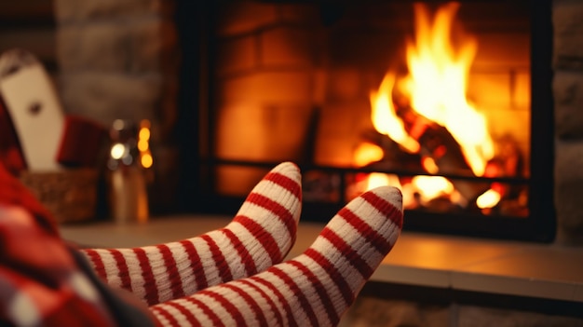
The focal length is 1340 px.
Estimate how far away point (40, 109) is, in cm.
306.4
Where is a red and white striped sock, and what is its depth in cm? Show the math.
Pixel: (211, 248)
Edge pixels: (111, 285), (299, 209)
Span in pixels = √((299 - 111)² + (285 - 209)²) = 203 px
Actual span ≈ 30.7 cm
Depth = focal length × actual span / span in pixels = 1340 × 30.7 / 203 = 202.7 cm
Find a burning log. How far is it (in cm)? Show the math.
Pixel: (441, 152)
Edge pixels: (400, 106), (478, 196)
Span in pixels = √((478 - 400)² + (196 - 106)²) = 119 px
Actual span ≈ 26.4 cm
Depth = focal length × actual span / span in pixels = 1340 × 26.4 / 119 = 297.3 cm
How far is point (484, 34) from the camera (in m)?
2.936
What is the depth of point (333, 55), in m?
3.106
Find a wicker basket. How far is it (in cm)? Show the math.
Pixel: (65, 192)
Edge pixels: (20, 178), (96, 201)
Span in pixels = √((96 - 20)² + (201 - 178)²) = 79 px
Actual span ≈ 17.6 cm
Depth = focal length × actual span / span in pixels = 1340 × 17.6 / 79 = 298.5 cm
